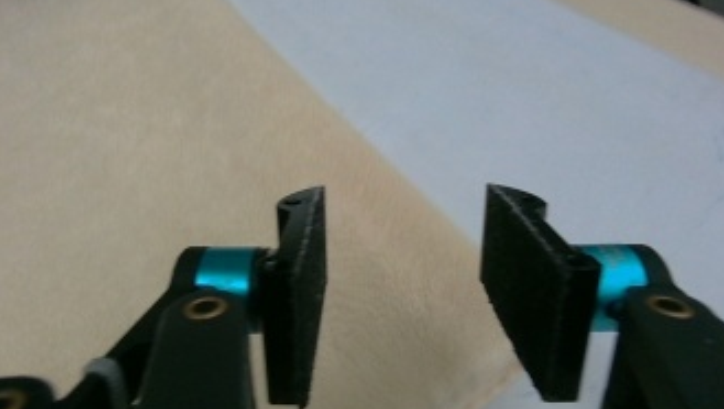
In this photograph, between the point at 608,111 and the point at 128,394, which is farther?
the point at 608,111

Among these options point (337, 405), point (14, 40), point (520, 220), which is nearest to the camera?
point (520, 220)

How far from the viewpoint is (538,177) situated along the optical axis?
0.209 meters

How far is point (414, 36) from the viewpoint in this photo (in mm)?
270

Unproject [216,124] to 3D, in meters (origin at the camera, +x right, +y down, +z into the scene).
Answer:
(-0.074, -0.041, 0.244)

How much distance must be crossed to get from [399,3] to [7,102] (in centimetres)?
23.3

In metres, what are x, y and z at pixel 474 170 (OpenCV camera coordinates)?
(0.050, -0.015, 0.214)

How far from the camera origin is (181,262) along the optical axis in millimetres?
80

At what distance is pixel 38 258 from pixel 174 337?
7.34 inches

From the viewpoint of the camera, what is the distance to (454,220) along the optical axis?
0.200 m

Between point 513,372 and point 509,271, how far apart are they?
0.088 meters

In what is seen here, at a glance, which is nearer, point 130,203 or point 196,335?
point 196,335

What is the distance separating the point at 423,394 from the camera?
0.531 ft

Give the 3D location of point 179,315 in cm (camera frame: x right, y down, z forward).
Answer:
(-2.5, 1.5, 6.5)

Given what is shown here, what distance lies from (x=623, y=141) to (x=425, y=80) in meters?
0.098

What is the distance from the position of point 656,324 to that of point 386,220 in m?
0.143

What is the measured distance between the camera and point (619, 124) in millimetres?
223

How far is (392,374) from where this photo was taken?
16.6cm

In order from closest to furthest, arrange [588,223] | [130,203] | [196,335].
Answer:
1. [196,335]
2. [588,223]
3. [130,203]

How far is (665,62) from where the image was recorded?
0.243m

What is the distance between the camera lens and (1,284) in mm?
199

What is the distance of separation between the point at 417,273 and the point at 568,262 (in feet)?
0.379

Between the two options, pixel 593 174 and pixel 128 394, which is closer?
pixel 128 394
